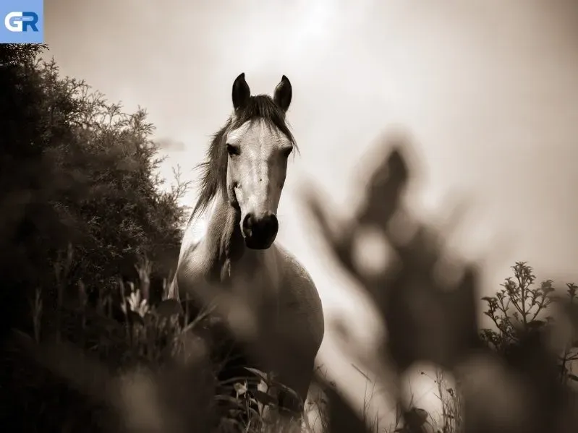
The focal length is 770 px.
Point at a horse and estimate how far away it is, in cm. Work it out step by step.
Location: (253, 241)
Opposite edges: (236, 79), (279, 405)
Size in the image = √((279 − 236)² + (405 − 79)²) = 329 px
Real size ≈ 140.0 cm
Distance = focal length × real size / size in the image = 770 × 140.0 / 329 = 327.7 cm
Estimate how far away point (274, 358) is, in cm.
173.0
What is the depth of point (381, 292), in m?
1.56
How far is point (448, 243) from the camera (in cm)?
153.5
